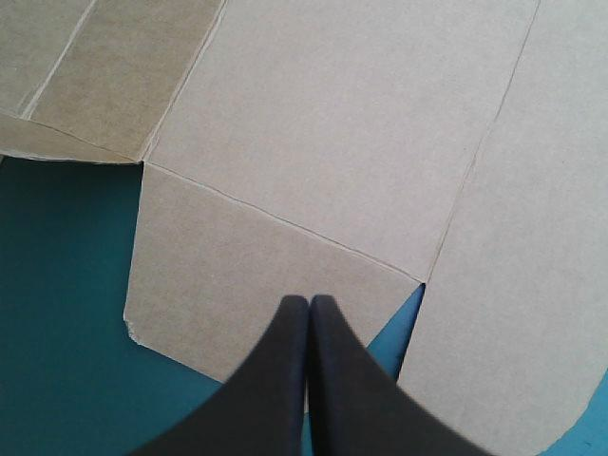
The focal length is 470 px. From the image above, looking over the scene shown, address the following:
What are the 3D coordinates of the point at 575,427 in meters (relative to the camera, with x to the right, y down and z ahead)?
(0.143, 0.116, 0.249)

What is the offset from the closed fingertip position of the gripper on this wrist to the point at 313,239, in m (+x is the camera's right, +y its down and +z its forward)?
(0.005, -0.012, 0.156)

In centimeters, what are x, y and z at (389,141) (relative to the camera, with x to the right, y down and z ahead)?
(5.3, -4.0, 28.9)

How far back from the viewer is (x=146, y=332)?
0.27 meters

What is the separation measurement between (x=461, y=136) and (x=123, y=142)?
210 mm

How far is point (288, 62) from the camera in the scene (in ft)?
1.00

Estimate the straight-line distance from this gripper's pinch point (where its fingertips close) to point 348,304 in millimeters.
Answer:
150

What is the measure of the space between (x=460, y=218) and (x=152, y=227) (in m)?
0.18

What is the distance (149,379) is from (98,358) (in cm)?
3.3

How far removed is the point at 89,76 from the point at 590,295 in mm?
331

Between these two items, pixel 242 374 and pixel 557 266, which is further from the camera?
pixel 557 266

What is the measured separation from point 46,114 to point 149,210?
0.10 meters

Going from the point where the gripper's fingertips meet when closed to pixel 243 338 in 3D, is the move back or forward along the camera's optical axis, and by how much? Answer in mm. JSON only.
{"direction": "forward", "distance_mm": 146}

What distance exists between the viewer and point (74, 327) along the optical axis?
10.86 inches

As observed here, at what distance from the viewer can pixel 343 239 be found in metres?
0.28

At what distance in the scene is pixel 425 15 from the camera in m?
0.31

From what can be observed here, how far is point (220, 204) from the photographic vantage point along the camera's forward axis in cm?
28.6

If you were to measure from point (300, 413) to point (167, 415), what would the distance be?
0.22m

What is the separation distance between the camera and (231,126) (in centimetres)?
29.7

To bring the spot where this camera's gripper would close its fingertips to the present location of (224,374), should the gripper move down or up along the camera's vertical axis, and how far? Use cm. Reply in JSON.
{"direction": "down", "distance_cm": 6.2}

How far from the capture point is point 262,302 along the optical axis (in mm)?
272

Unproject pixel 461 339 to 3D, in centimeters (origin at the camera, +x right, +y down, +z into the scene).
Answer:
(8.8, 7.4, 26.2)

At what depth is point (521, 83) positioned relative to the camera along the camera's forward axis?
294 mm

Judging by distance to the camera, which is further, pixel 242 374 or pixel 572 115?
pixel 572 115
